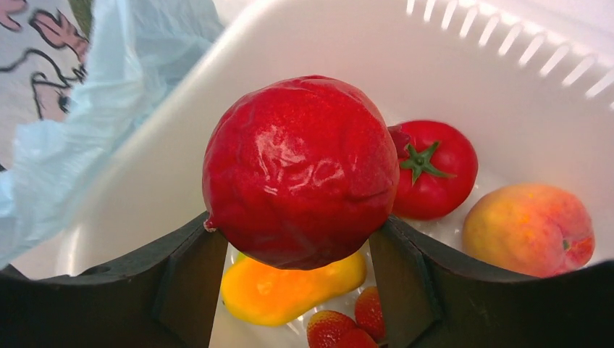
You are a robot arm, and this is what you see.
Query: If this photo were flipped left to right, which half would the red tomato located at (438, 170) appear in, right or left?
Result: left
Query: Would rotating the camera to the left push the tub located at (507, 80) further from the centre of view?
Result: yes
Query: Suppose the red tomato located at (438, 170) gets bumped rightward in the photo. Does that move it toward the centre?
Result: no
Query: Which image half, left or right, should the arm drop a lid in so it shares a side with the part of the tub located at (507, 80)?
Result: right
